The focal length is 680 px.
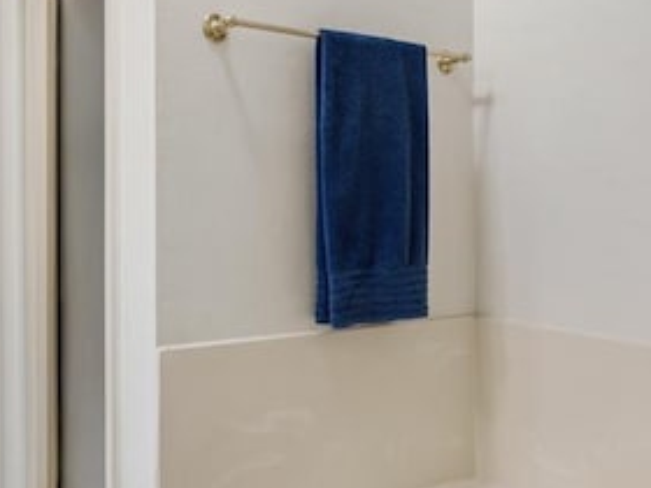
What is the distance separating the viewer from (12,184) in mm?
2118

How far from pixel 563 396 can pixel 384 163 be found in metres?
0.65

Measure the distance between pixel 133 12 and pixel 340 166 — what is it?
1.75 feet

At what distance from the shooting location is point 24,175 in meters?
2.04

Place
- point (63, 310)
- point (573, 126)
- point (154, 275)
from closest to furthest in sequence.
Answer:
1. point (154, 275)
2. point (573, 126)
3. point (63, 310)

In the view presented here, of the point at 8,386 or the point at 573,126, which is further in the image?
the point at 8,386

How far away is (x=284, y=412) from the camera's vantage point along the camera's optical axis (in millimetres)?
1470

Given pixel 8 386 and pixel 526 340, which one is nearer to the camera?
pixel 526 340

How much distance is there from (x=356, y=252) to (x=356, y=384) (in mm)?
314

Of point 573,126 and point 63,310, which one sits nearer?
point 573,126

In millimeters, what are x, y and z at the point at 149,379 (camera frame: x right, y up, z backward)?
(-353, -269, -1332)

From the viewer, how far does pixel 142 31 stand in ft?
4.28

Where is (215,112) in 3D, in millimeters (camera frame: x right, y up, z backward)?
(-226, 264, -1341)

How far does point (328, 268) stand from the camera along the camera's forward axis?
1.45 metres

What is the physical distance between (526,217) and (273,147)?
65 centimetres

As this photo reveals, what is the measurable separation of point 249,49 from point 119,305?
614 millimetres

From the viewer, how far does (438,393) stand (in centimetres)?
176

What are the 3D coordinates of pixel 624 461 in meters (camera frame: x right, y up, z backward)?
(0.59, -0.44, -1.55)

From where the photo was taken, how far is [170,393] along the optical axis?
132cm

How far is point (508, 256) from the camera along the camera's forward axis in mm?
1751

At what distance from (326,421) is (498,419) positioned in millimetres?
481

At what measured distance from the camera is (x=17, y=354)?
7.01 feet

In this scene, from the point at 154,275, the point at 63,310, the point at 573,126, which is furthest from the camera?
the point at 63,310
